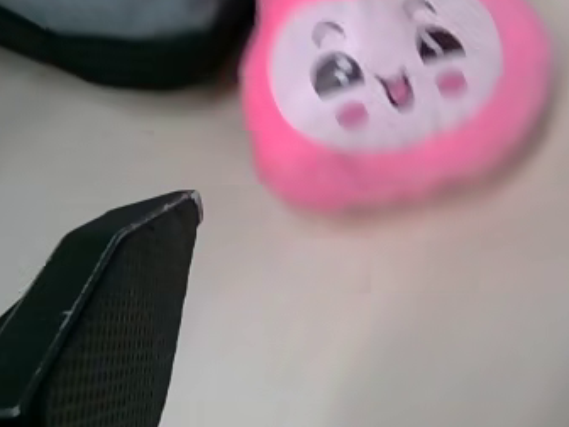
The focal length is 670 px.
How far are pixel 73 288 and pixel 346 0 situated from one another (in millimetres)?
128

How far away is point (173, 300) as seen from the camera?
0.10 meters

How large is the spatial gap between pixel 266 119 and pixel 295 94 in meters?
0.01

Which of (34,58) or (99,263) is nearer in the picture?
(99,263)

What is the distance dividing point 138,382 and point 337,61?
11.4 cm

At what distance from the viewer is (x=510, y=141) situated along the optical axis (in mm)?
173

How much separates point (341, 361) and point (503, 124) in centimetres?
7.8

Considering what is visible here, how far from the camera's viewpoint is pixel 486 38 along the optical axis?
17.1cm

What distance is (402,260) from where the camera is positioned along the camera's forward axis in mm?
192

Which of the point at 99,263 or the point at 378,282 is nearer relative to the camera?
the point at 99,263

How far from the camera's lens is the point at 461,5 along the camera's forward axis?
173mm

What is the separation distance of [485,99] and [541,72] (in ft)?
0.07

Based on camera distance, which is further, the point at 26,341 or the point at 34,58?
the point at 34,58

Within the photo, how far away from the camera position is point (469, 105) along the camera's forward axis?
0.17m

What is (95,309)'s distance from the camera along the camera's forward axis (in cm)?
7.0

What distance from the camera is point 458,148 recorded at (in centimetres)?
17.1

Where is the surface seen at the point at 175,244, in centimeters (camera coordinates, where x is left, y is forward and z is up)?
(1.5, 9.5, -0.4)

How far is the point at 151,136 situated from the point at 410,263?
9.2cm

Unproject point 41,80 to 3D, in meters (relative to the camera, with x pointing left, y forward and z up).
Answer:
(0.082, 0.232, 0.045)

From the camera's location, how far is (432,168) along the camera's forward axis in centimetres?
17.3

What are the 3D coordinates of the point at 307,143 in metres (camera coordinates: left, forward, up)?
(-0.006, 0.172, 0.018)
